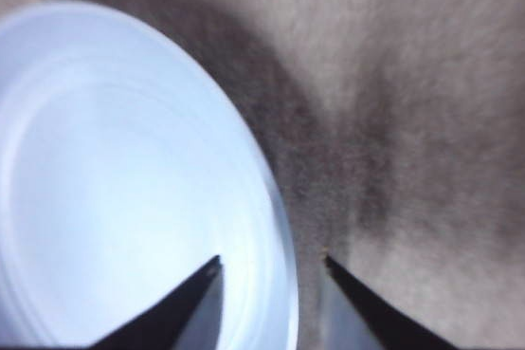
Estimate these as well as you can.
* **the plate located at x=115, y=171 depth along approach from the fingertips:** 7.3 cm.
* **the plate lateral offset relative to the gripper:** Left 6.9 cm.
